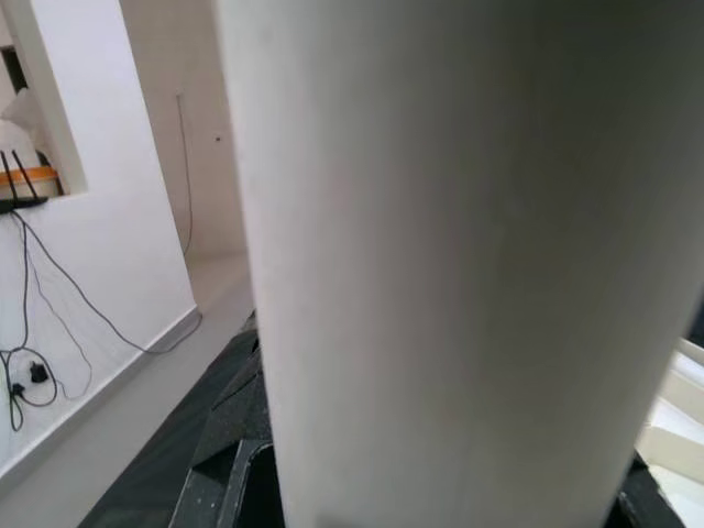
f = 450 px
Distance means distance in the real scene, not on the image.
Find the distance between the spot at pixel (326, 441) and the spot at pixel (310, 442). No need to be exact.
3 millimetres
Looking at this photo, what's the depth of the spot at pixel (309, 337)?
A) 227 millimetres B) 59 millimetres C) 144 millimetres D) 92 millimetres
B
Where along the depth axis is the spot at pixel (296, 131), counting from the camera?
A) 85 millimetres B) 52 millimetres
B
How much distance separates the camera from the spot at pixel (310, 442)?
A) 42 millimetres B) 65 millimetres
B
I want to know how far the spot at pixel (296, 131) is from the spot at pixel (535, 487).
A) 81 millimetres B) 57 millimetres C) 40 millimetres
B
Distance of the spot at pixel (349, 410) from the lens?
A) 35 millimetres B) 60 millimetres
B
Tell me the distance from the viewpoint to the spot at pixel (326, 441).
A) 139 millimetres B) 63 millimetres C) 13 millimetres D) 29 millimetres
B
How far is the spot at pixel (309, 337) located from the spot at pixel (349, 410)? No need to be exact.
11 millimetres
